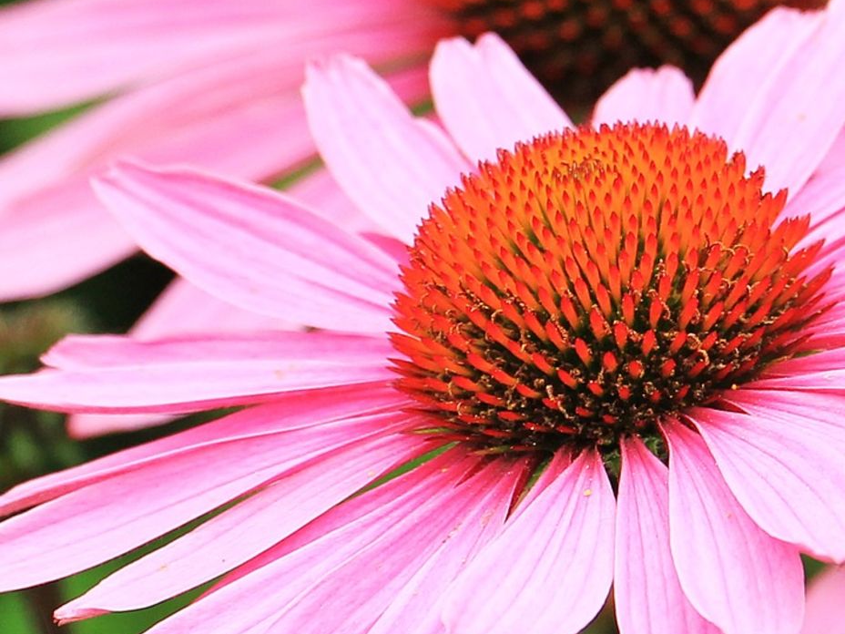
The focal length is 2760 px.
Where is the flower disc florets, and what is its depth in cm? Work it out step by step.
Location: (597, 288)
Opposite edges: (398, 347), (808, 225)
Size in pixels = √((808 - 398)² + (347 - 225)²) = 428 px
Actual size ≈ 2.9 cm
Distance from the camera = focal length × actual size / size in pixels = 2760 × 2.9 / 428 = 18.7 cm
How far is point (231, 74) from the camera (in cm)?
24.2
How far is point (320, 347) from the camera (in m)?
0.20
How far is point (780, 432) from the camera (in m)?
0.17
